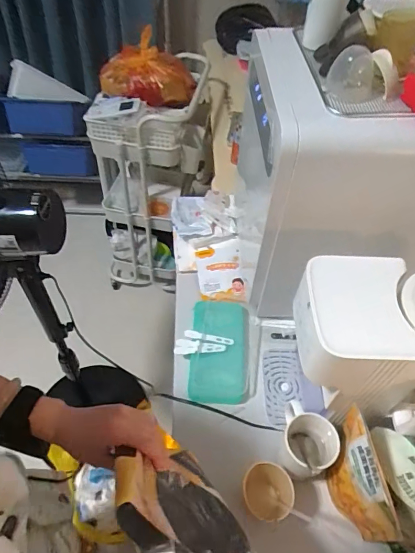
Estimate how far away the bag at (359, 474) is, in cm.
57.3
